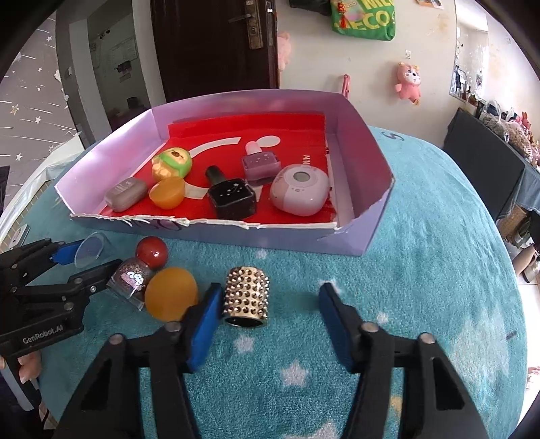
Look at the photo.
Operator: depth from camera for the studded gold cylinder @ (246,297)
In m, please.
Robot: Around 0.104 metres
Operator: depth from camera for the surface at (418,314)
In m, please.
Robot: Around 0.104 metres
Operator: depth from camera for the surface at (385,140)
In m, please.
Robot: Around 0.267 metres
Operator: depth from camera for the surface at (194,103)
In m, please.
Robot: Around 0.254 metres
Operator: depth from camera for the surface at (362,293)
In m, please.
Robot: Around 0.120 metres
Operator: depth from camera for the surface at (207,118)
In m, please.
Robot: Around 0.271 metres
